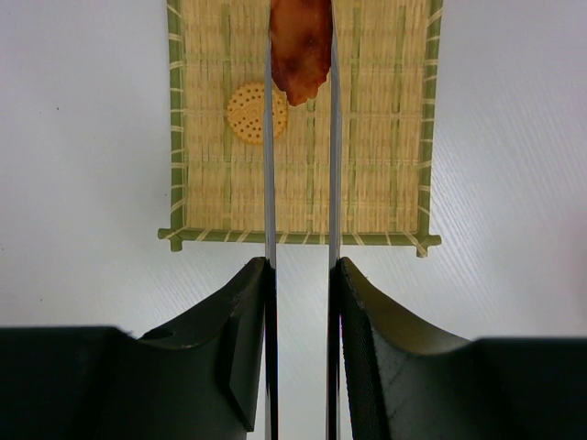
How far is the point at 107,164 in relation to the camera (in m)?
0.30

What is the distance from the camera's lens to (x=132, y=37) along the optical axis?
0.29 meters

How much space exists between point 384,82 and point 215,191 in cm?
16.3

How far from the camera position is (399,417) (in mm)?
60

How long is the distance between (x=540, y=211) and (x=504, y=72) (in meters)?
0.12

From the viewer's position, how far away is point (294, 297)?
1.036 feet

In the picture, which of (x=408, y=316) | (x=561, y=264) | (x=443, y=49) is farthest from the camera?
(x=561, y=264)

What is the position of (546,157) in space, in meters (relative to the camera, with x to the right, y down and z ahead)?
(0.209, -0.053, 0.299)

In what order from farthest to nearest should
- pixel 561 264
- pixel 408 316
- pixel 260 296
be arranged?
pixel 561 264, pixel 260 296, pixel 408 316

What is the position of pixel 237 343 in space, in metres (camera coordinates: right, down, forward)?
(-0.015, 0.030, 0.087)

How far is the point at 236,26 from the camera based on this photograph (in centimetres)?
28.0

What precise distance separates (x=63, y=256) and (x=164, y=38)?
0.21 meters

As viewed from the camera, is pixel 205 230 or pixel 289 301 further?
pixel 289 301

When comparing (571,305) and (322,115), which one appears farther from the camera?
(571,305)

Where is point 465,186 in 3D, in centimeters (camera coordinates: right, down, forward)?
(14.2, -2.9, 30.2)

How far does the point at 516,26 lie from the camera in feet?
0.94

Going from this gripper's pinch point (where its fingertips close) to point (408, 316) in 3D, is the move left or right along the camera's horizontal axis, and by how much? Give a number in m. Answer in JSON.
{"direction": "right", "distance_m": 0.026}

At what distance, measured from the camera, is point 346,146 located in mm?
295

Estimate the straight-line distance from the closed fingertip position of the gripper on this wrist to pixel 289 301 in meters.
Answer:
0.17

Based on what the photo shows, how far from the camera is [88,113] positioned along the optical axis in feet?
0.97

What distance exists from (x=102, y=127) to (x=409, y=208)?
0.866ft

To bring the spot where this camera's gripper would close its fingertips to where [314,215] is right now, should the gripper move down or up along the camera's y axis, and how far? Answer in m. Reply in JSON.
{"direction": "up", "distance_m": 0.023}

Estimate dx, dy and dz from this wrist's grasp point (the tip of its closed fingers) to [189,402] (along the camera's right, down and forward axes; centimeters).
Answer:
(-1.9, 1.0, -9.2)

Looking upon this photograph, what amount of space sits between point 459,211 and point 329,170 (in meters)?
0.12

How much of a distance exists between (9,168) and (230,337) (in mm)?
329

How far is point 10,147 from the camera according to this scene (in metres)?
0.30

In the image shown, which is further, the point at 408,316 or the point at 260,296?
the point at 260,296
